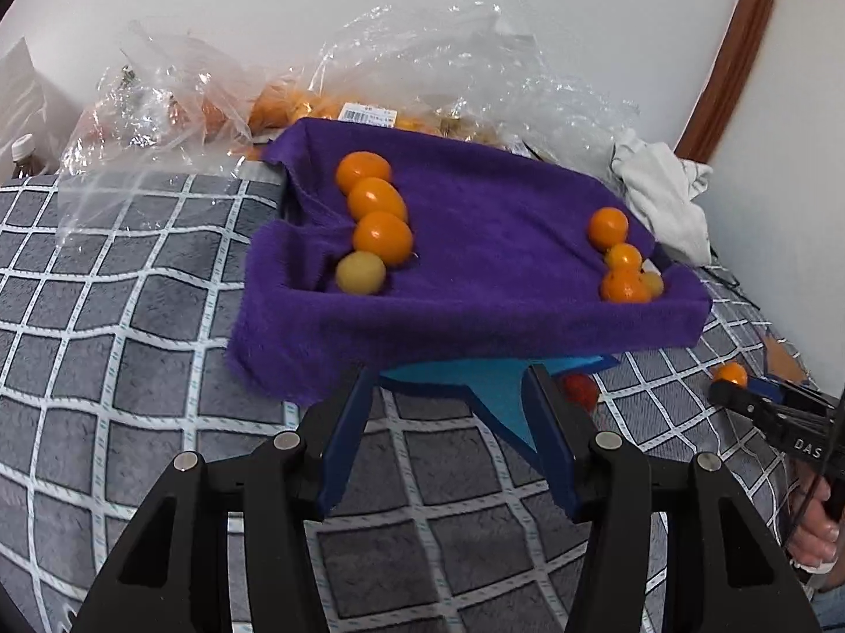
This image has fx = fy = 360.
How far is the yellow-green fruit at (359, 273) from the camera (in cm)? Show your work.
Real size ≈ 2.5 cm
Edges: (335, 273), (385, 273)
Size in the image = 385 − 335 = 50 px
Depth = focal length × real size ÷ size in the image = 360 × 2.5 ÷ 50 = 18.0 cm
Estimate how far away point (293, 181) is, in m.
0.19
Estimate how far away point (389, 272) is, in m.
0.20
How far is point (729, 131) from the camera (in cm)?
51.7
